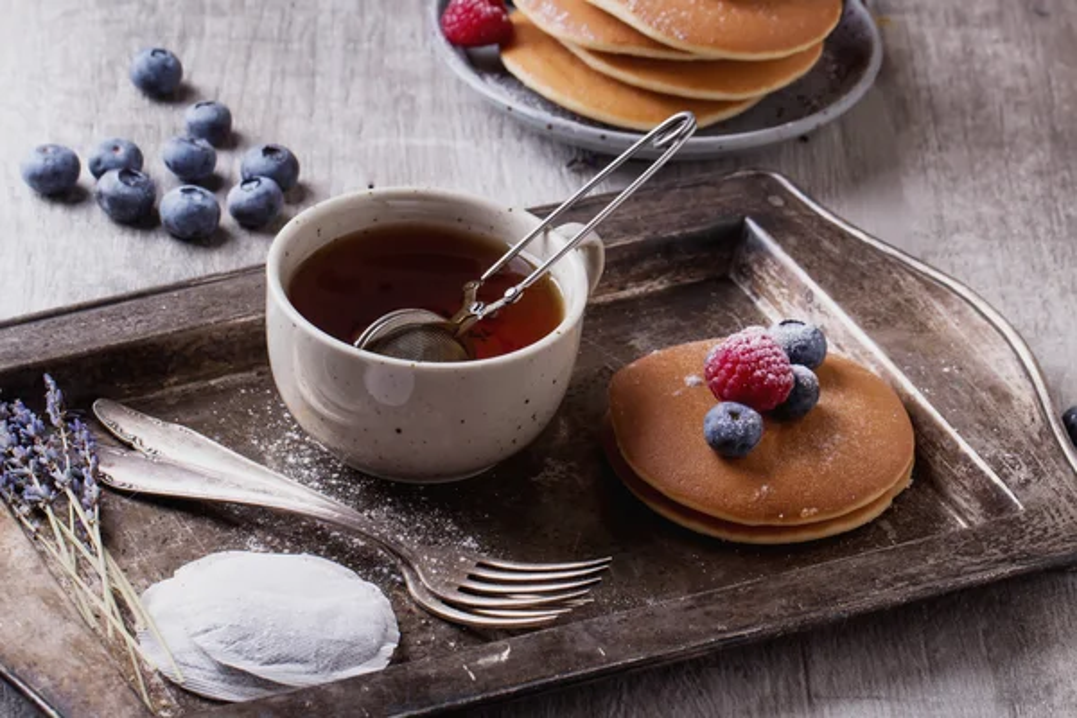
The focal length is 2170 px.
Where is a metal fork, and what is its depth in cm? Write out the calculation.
Pixel: (419, 568)
Edges: (99, 449), (584, 604)
Size in pixels = sqrt((584 - 99)^2 + (604 - 449)^2) = 509 px
True size ≈ 14.7 cm
Depth = focal length * true size / size in pixels = 2170 * 14.7 / 509 = 62.7 cm
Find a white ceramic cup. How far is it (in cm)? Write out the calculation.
Pixel: (406, 390)
Edges: (270, 343), (575, 358)
Size in pixels = sqrt((575 - 270)^2 + (358 - 343)^2) = 305 px
True size ≈ 8.9 cm
Depth = focal length * true size / size in pixels = 2170 * 8.9 / 305 = 63.3 cm
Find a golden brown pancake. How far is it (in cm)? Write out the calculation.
Pixel: (783, 456)
Edges: (611, 420), (912, 460)
Size in pixels = sqrt((912 - 611)^2 + (460 - 420)^2) = 304 px
True size ≈ 9.2 cm
Depth = focal length * true size / size in pixels = 2170 * 9.2 / 304 = 65.7 cm
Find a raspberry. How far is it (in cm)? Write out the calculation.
Pixel: (749, 370)
Edges: (708, 358), (792, 385)
Size in pixels = sqrt((792 - 708)^2 + (385 - 358)^2) = 88 px
True size ≈ 2.7 cm
Depth = focal length * true size / size in pixels = 2170 * 2.7 / 88 = 66.6 cm
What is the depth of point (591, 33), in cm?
83.8
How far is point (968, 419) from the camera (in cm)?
69.0
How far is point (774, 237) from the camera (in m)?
0.75
